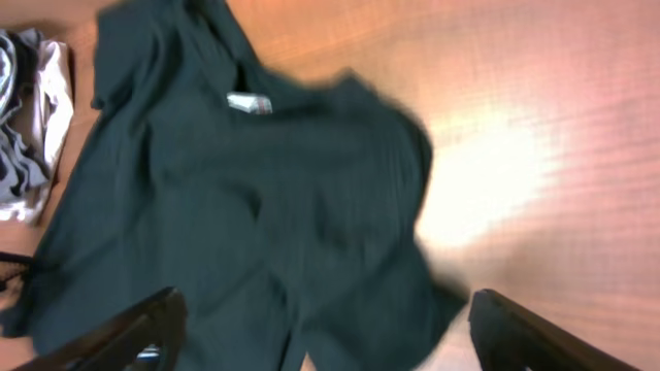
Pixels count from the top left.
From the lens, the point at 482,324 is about 9 cm away.
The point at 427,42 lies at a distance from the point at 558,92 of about 10 cm.
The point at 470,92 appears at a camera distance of 26 cm.
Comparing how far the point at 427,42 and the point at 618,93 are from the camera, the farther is the point at 427,42.
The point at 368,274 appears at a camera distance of 28 cm.
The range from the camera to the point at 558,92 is 23 cm.
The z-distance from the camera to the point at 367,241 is 28 cm.
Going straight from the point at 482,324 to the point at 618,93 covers 22 cm.
